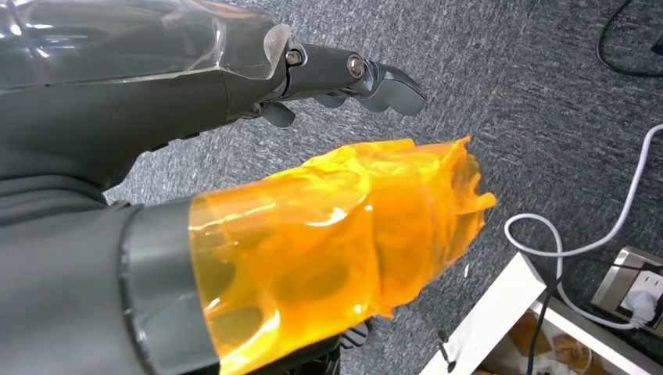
(1) Depth estimate for the point at (252, 141), please. In centimeters, please. Reply in plain English.
Solution: Looking through the camera, the point at (252, 141) is about 79.1 cm away.
(2) What's the 3D distance the point at (643, 332) to the point at (558, 251)? In centimeters, please. Reply in plain English.
Solution: The distance separating the point at (643, 332) and the point at (558, 251) is roughly 16.9 cm.
(3) How far into the scene is the point at (589, 288), counting from the camera? In centimeters, please. Reply in plain English.
Solution: Relative to the camera, the point at (589, 288) sits at a depth of 55.2 cm.
(4) how far away is the point at (252, 141) from the point at (478, 134)
In centimeters, please. Reply in plain English.
Solution: The segment joining the point at (478, 134) and the point at (252, 141) has a length of 48.5 cm.
(5) Distance between the point at (542, 94) and the point at (589, 288) please
In centimeters, please. Reply in plain English.
Solution: The point at (542, 94) and the point at (589, 288) sit about 33.0 cm from each other.
(6) I want to know how far the point at (478, 134) is from the camera. In centimeters, please. Reply in plain English.
Solution: From the look of it, the point at (478, 134) is 60.3 cm from the camera.
(7) camera to the point at (542, 94) distance pls
In centimeters, please. Reply in plain English.
Solution: The distance between the camera and the point at (542, 94) comes out to 56.1 cm.
